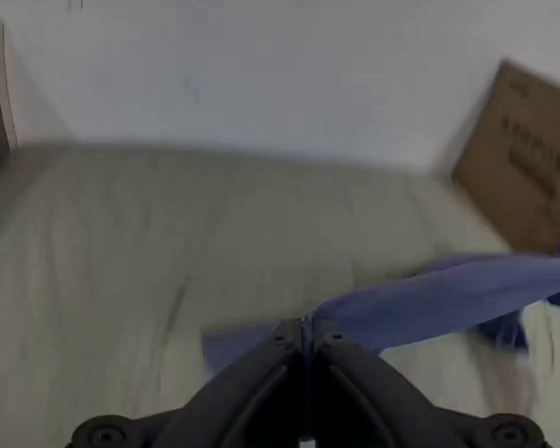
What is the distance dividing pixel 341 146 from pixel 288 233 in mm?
406

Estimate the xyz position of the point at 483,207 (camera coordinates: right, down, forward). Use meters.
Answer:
(0.663, -0.045, 0.782)

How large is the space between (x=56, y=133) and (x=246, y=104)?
0.574 meters

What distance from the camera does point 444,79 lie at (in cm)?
69.0

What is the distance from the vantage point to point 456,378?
342 millimetres

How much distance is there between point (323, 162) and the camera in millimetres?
787

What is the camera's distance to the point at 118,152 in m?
0.648

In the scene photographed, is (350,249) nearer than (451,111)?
Yes

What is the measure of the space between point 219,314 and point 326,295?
16.8cm

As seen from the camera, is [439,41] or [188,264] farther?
[439,41]

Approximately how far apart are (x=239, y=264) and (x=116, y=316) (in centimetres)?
20.6

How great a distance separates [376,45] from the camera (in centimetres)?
61.8

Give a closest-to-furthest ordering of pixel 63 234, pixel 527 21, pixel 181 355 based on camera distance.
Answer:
pixel 181 355
pixel 63 234
pixel 527 21

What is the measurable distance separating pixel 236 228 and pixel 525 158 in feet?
2.687

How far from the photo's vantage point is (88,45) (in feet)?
1.702

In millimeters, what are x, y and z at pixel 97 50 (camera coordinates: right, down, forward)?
(-466, -415, 535)

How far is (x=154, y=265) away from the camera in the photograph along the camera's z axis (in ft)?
1.384

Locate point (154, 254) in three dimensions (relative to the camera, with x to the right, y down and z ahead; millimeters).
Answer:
(-202, 51, 438)

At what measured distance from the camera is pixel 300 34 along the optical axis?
0.590 meters

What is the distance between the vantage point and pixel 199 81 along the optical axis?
2.099ft

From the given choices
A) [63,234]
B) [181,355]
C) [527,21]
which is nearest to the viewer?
[181,355]

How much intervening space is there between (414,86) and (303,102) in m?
0.336

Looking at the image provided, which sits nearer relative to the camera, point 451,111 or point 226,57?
point 226,57
